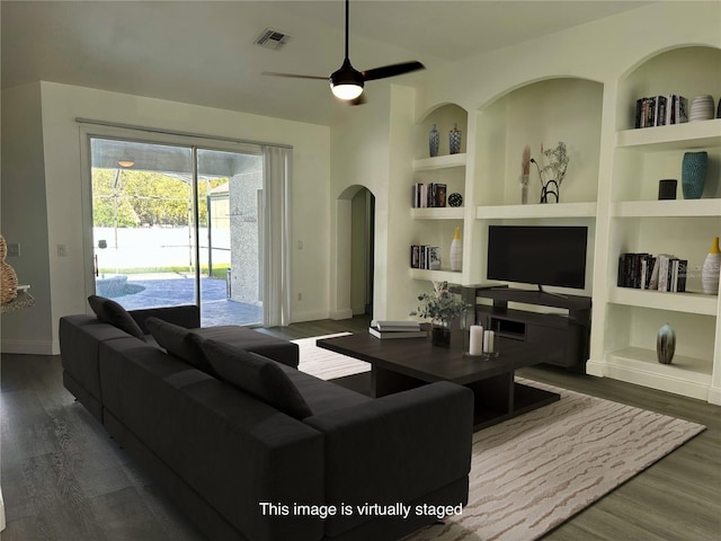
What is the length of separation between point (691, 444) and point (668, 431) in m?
0.19

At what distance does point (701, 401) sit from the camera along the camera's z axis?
3.91m

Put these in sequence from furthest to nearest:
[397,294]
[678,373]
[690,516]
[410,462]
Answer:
[397,294]
[678,373]
[690,516]
[410,462]

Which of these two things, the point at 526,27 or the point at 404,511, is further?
the point at 526,27

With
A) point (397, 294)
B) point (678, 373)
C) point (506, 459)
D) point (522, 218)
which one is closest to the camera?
point (506, 459)

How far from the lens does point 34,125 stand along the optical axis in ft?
16.6

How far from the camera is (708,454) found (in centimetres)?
300

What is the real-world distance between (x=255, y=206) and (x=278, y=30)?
2.47m

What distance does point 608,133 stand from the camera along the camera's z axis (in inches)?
172

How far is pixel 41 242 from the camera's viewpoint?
5.14m

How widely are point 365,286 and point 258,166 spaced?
250 cm

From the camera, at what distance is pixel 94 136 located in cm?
537

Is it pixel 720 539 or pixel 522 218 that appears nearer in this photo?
pixel 720 539

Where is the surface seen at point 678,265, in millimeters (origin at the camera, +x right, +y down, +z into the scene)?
(2599, -41, 4121)

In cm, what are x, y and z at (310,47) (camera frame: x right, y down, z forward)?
(-51, -229, 518)

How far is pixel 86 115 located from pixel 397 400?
4.89m

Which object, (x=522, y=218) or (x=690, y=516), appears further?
(x=522, y=218)

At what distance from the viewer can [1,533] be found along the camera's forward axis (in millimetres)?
2170

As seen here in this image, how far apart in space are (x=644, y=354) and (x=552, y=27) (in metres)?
3.08

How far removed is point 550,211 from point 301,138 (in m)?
3.60

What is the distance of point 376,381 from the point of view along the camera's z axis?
11.8ft

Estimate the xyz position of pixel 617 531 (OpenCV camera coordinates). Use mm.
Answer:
(1142, 1157, 2238)

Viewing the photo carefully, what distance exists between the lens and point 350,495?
1814mm
